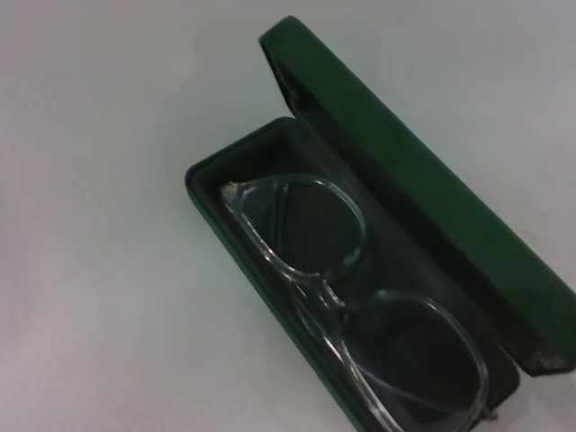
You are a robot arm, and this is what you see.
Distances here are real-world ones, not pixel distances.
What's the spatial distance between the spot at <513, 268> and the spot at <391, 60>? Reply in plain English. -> A string stretched from the spot at <513, 268> to the spot at <391, 60> would measure 18 centimetres.
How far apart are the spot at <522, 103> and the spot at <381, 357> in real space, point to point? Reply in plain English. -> Taking depth into account, the spot at <522, 103> and the spot at <381, 357> are 17 centimetres apart.
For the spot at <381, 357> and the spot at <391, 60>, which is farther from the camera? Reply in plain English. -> Between the spot at <391, 60> and the spot at <381, 357>, the one that lies farther from the camera is the spot at <391, 60>.
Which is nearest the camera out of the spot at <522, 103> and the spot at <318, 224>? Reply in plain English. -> Of the spot at <522, 103> and the spot at <318, 224>, the lower depth value goes to the spot at <318, 224>.
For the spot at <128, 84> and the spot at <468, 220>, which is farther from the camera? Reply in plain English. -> Depth comparison of the spot at <128, 84> and the spot at <468, 220>: the farther is the spot at <128, 84>.
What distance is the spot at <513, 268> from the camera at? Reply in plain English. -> From where the picture was taken, the spot at <513, 268> is about 17 centimetres away.
